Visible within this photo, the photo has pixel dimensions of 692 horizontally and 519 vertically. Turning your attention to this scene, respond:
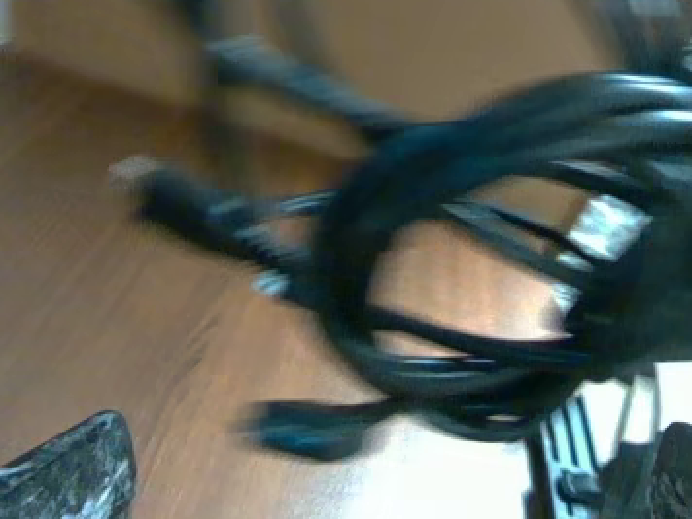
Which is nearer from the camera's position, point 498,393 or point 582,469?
point 498,393

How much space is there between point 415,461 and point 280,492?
4.79 inches

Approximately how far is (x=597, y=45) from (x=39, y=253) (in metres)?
0.67

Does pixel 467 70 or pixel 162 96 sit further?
pixel 162 96

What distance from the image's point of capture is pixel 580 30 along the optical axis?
2.465 feet

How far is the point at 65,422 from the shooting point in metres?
0.50

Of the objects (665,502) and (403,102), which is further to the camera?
(403,102)

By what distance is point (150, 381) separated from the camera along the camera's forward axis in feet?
1.79

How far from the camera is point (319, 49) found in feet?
2.73

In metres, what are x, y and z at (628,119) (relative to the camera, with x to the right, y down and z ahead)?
(0.057, -0.028, 0.121)

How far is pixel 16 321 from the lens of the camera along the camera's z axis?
55.6 cm

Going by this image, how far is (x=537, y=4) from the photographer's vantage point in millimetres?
745

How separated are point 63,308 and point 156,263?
10.1 centimetres

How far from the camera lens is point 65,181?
0.71 m

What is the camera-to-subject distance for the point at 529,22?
759 mm

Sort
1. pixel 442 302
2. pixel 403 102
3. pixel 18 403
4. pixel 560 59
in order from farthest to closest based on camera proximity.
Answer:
pixel 403 102 > pixel 560 59 > pixel 442 302 > pixel 18 403

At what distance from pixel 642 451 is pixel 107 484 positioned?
1.349 ft

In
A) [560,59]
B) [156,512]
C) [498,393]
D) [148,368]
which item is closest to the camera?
[498,393]

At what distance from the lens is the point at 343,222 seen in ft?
0.40

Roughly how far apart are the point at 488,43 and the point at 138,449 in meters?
0.61

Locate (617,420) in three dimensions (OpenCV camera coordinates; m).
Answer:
(0.284, 0.168, 0.642)

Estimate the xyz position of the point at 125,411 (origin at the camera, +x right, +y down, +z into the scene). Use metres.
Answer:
(-0.171, 0.118, 0.519)

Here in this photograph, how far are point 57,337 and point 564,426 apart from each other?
46.6 centimetres
